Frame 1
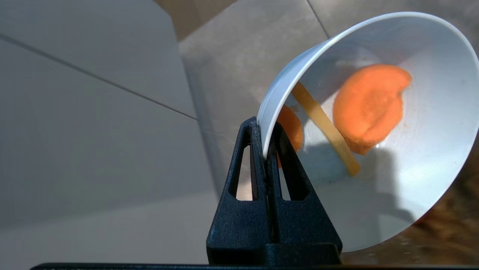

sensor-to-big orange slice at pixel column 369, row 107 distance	16.8 centimetres
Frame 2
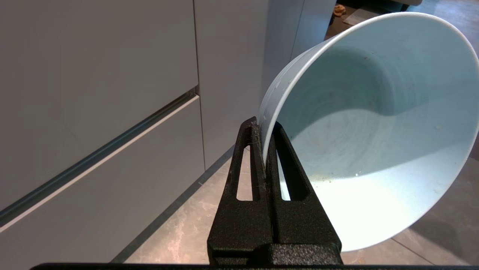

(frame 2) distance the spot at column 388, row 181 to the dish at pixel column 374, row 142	3.4 centimetres
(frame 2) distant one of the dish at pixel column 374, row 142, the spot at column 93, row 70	The spot at column 93, row 70
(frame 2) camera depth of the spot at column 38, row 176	34.7 centimetres
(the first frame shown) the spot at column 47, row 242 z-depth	24.5 centimetres
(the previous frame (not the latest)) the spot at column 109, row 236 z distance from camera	30.6 centimetres
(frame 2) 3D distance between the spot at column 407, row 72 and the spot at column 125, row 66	36.7 centimetres
